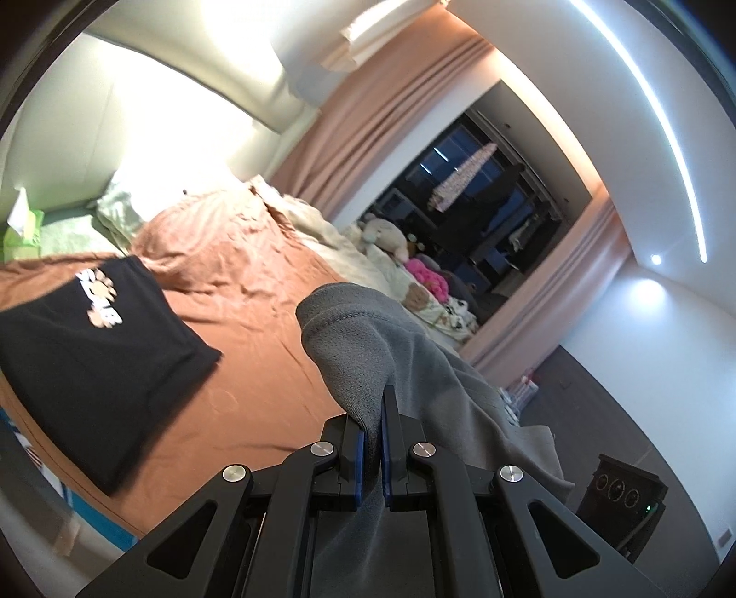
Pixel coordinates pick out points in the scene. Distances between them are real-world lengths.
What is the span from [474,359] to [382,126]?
173.0 centimetres

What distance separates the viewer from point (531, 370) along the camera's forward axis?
2087 millimetres

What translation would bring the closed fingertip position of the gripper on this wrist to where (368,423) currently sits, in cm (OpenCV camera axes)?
(0.0, 0.0, -4.1)

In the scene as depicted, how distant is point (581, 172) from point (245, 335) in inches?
101.02

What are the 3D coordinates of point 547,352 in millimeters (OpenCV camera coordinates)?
(1519, 291, 2061)

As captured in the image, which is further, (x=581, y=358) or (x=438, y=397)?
(x=581, y=358)

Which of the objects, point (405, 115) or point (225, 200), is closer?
point (225, 200)

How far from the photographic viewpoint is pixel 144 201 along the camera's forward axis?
1.456ft

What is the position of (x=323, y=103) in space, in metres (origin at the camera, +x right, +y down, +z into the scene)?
(-0.285, -1.335, 1.364)

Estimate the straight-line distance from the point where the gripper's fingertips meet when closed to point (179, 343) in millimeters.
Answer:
386

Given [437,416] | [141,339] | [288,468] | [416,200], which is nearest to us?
[288,468]

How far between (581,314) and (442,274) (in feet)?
4.289

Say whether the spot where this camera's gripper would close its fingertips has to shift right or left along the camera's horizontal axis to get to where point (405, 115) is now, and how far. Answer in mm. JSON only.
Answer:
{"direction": "right", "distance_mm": 215}

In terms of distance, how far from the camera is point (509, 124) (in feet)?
5.950

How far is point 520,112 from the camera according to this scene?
5.184 feet

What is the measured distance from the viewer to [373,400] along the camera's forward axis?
0.316 feet

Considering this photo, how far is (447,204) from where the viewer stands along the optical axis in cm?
199.2

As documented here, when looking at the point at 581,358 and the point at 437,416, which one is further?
the point at 581,358

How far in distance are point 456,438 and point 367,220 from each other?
2021 millimetres

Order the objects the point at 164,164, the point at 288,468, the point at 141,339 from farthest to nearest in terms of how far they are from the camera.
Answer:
the point at 164,164, the point at 141,339, the point at 288,468

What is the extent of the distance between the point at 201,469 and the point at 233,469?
1.149ft

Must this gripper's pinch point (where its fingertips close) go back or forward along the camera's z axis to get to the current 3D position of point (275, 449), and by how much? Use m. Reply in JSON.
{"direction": "forward", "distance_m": 0.296}

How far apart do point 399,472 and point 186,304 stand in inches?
23.51

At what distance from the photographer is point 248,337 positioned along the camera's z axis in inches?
23.74

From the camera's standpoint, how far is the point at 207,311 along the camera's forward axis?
55.0 centimetres

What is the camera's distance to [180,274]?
0.498 metres

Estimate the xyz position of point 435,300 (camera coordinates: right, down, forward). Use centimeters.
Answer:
(48.2, -13.0, 201.9)
